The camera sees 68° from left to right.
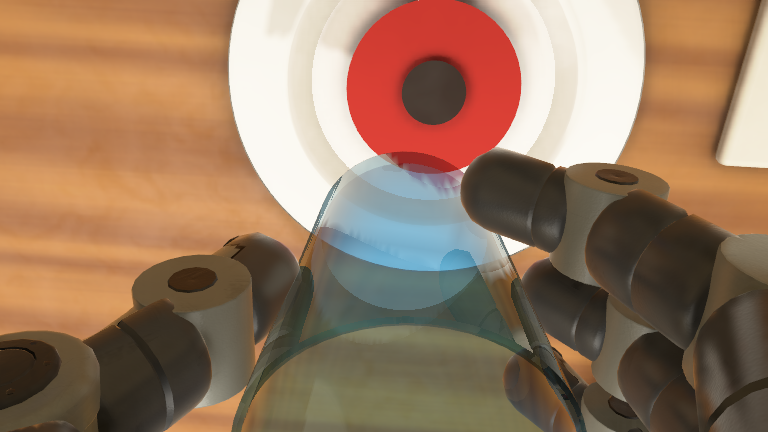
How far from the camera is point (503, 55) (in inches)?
13.72

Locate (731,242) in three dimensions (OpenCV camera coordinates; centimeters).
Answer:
(5.6, 0.4, 9.2)

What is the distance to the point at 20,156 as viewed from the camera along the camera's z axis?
40.3 centimetres

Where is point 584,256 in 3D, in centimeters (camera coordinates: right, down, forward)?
(4.2, 0.9, 12.0)

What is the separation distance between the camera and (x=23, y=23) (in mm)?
367

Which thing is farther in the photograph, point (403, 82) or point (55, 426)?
point (403, 82)

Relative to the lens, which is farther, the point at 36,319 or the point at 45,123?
the point at 36,319

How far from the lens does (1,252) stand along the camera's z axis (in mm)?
435

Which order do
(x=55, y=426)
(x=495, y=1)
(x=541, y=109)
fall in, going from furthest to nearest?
(x=541, y=109), (x=495, y=1), (x=55, y=426)

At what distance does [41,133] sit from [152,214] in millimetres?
91

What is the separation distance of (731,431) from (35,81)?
1.426ft

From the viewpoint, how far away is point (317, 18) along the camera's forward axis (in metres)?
0.351

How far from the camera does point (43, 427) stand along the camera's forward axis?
85 mm

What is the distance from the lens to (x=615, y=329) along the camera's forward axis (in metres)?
0.131

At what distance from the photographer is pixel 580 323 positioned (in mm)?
139

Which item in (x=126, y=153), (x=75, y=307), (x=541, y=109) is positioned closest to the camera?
(x=541, y=109)

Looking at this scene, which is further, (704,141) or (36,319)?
(36,319)

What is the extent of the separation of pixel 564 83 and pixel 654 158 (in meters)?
0.088

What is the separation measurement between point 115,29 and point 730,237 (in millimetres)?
378

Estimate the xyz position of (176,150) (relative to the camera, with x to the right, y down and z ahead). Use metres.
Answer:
(-0.145, -0.046, 0.398)

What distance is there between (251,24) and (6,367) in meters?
0.291

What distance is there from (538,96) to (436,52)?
0.075 meters

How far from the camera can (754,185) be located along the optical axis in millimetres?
396
